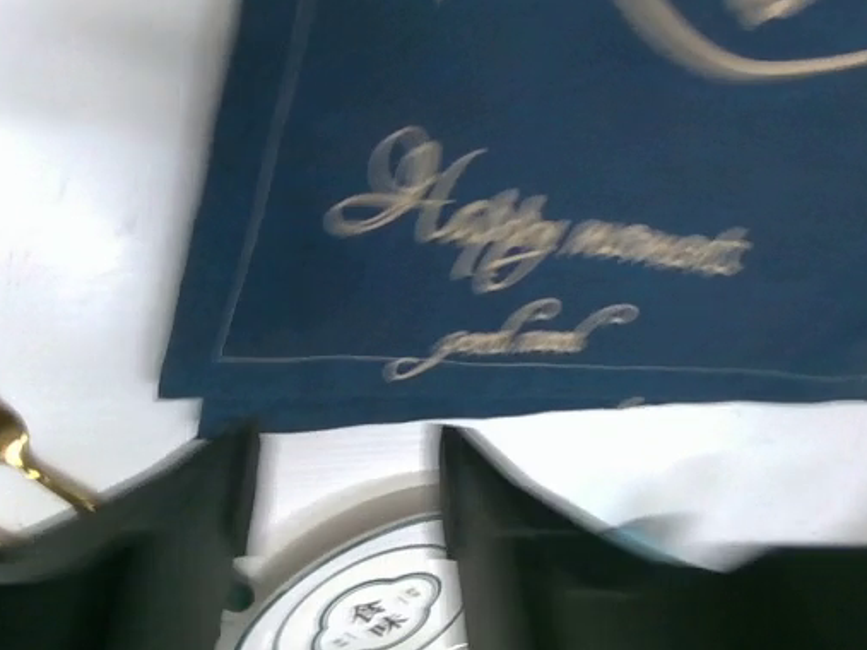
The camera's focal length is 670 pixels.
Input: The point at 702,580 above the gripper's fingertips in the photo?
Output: no
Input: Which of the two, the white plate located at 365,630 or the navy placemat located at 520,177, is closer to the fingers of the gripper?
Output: navy placemat
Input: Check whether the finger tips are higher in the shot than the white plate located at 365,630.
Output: yes
